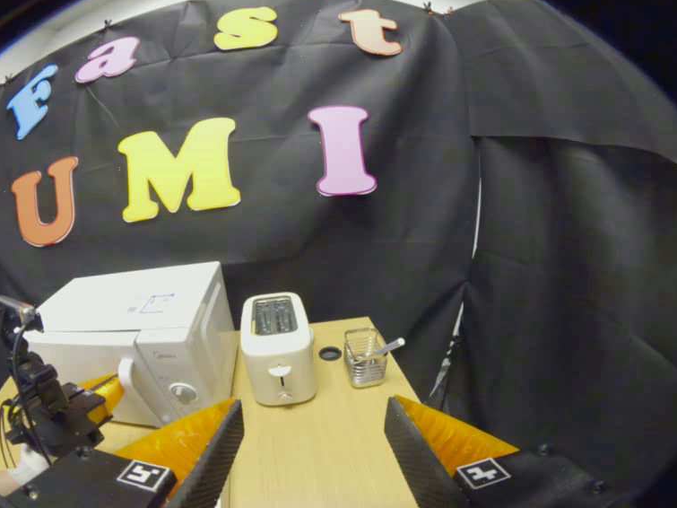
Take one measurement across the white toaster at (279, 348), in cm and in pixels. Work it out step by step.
Actual size ≈ 12.3 cm
Endpoints: (240, 350), (311, 348)
Size in the image = √((311 - 240)² + (350 - 348)²) = 71 px
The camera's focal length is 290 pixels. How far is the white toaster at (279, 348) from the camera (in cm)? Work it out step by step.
Distance = focal length · actual size / size in the image = 290 · 12.3 / 71 = 50.2 cm
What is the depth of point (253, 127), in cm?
67.3
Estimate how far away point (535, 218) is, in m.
0.534
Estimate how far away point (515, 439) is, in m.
0.632
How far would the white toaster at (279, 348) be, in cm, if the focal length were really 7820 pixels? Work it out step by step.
Distance = focal length · actual size / size in the image = 7820 · 12.3 / 71 = 1354.7 cm
